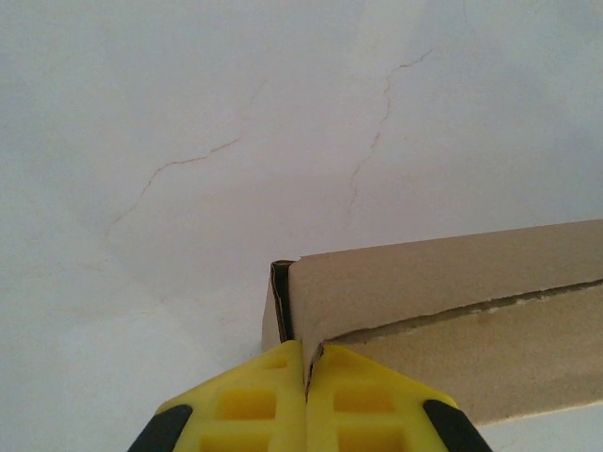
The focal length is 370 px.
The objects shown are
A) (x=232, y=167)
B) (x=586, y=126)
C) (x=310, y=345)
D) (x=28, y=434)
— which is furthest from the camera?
(x=586, y=126)

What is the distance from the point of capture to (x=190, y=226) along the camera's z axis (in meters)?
0.277

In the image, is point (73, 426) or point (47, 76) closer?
point (73, 426)

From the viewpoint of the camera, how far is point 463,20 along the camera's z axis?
414mm

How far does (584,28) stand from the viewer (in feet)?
1.425

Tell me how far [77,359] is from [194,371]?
0.073 meters

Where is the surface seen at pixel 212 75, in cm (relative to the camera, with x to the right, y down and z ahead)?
(-8.2, -13.7, 33.8)

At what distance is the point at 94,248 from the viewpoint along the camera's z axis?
0.262 meters

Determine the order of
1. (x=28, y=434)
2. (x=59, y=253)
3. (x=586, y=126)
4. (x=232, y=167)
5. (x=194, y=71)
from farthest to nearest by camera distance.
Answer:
(x=586, y=126), (x=194, y=71), (x=232, y=167), (x=59, y=253), (x=28, y=434)

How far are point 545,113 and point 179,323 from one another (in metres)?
0.393

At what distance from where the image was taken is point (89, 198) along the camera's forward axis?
27.6 centimetres

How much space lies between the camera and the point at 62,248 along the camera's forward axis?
25.9 centimetres

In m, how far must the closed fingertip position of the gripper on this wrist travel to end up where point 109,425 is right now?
0.192

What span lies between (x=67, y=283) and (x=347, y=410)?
245 millimetres

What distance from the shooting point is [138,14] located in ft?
1.172

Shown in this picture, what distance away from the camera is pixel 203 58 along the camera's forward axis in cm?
34.5

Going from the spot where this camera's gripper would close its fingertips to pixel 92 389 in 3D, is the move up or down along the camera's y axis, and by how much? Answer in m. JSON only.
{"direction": "down", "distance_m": 0.066}

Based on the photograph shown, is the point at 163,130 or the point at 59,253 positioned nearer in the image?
the point at 59,253

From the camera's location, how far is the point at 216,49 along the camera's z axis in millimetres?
351

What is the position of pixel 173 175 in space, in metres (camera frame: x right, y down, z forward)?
(-0.101, -0.039, 0.292)

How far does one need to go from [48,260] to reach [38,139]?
0.342ft

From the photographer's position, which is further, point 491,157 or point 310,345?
point 491,157

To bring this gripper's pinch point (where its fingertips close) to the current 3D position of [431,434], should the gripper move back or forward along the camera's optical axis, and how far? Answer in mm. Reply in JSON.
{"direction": "back", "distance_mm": 38}

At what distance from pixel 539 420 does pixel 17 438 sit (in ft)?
1.077

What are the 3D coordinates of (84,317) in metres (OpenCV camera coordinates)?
(-0.144, 0.061, 0.242)

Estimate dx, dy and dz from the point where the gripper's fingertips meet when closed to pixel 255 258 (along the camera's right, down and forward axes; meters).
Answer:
(-0.036, -0.011, 0.179)

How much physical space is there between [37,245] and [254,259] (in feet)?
0.500
